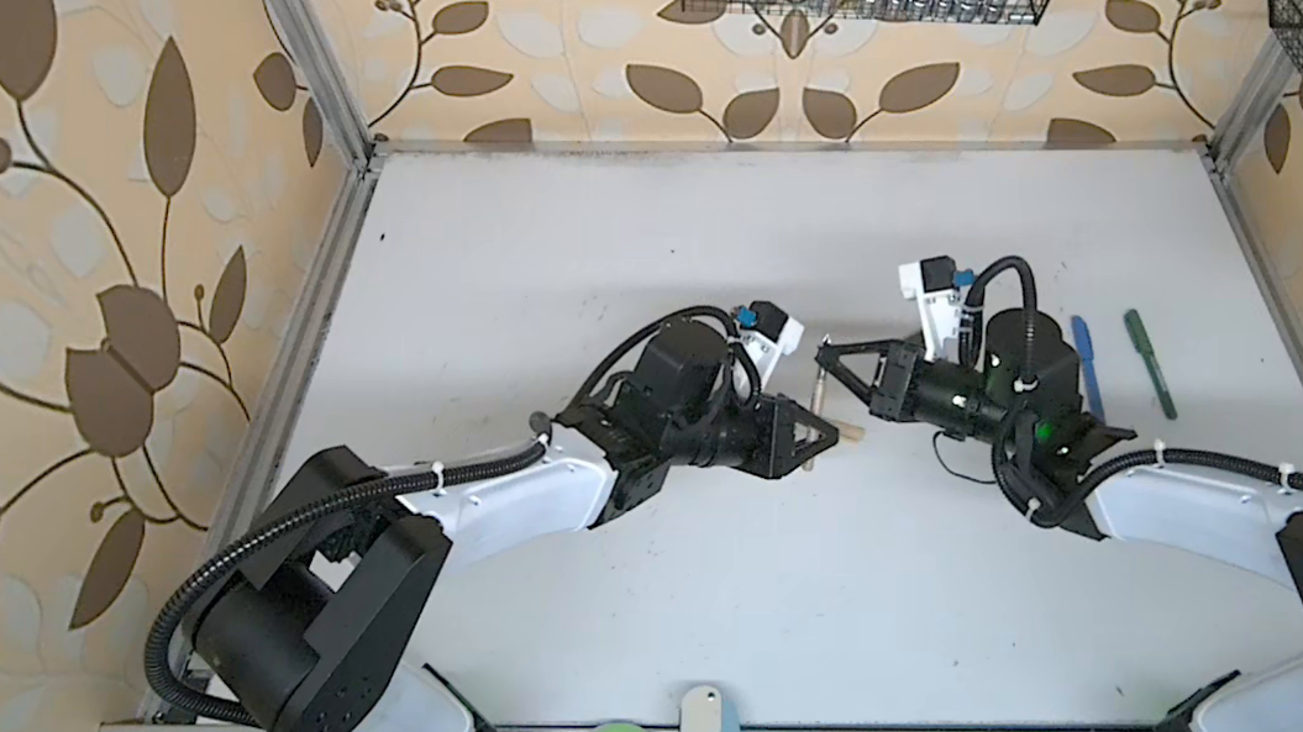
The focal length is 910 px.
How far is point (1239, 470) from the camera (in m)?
0.546
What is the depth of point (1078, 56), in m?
1.132
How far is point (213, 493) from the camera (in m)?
0.962
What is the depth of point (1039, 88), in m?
1.187
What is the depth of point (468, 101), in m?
1.213
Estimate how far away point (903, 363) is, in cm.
74.6
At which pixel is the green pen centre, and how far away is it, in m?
(1133, 320), 1.046 m
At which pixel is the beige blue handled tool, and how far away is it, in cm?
(710, 731), 75.0 cm
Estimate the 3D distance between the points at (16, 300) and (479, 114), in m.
0.612
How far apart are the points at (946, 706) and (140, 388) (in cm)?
78.4
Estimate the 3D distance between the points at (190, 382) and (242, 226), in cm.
18.6
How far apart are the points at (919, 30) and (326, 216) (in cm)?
81.0
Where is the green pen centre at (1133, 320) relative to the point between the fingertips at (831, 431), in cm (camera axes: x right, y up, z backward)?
36.9, 8.4, -20.9
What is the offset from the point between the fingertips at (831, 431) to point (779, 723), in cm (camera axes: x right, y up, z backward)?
-5.0, -24.5, 4.6
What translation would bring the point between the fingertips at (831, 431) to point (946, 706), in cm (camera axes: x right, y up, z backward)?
9.8, -23.7, 3.3
